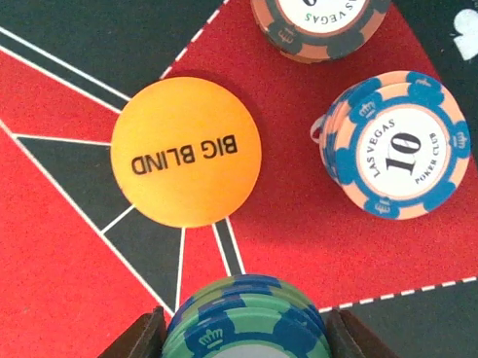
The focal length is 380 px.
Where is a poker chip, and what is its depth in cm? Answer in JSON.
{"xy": [320, 13], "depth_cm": 10.6}
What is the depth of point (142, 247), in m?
0.133
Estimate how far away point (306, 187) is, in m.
0.129
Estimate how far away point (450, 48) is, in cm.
12.1
